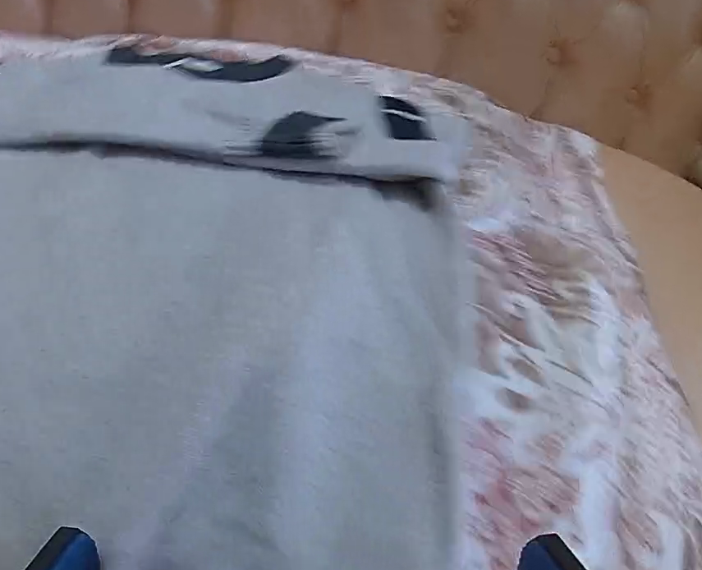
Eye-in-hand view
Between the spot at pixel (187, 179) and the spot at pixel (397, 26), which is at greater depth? spot at pixel (397, 26)
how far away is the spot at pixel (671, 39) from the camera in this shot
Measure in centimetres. 54.8
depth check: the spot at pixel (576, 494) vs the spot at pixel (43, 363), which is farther spot at pixel (576, 494)
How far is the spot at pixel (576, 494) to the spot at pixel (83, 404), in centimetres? 19.1
